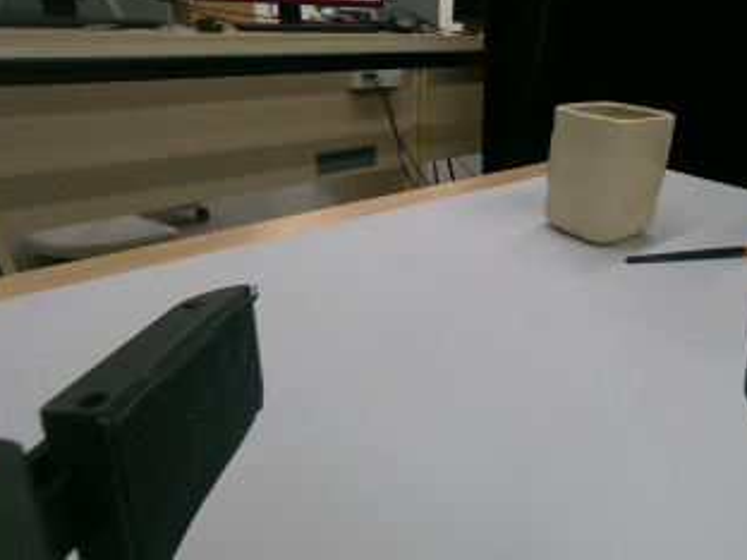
the cup how wide
98 millimeters
